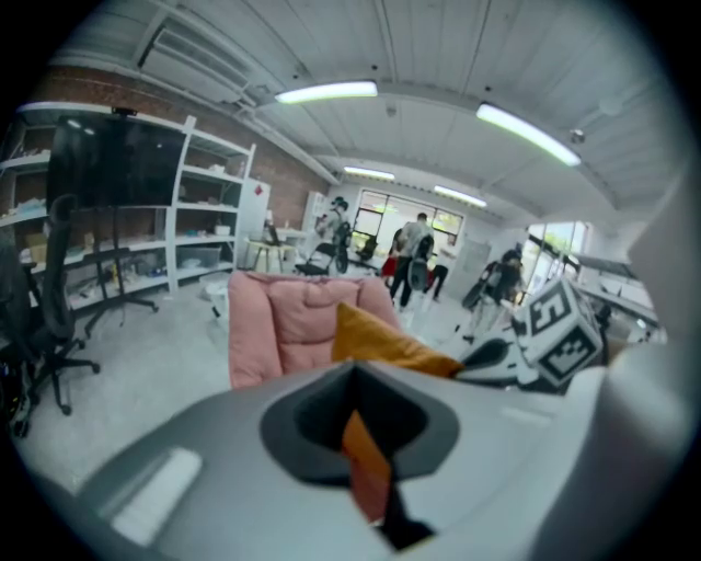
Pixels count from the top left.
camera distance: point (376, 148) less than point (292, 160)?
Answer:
Yes.
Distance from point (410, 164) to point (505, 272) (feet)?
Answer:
9
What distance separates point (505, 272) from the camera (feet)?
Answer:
6
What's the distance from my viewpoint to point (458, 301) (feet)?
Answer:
13
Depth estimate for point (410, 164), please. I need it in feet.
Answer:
9
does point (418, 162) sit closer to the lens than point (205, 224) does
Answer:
No.
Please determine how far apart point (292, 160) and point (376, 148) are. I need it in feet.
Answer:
6
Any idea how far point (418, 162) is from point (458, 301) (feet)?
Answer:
12
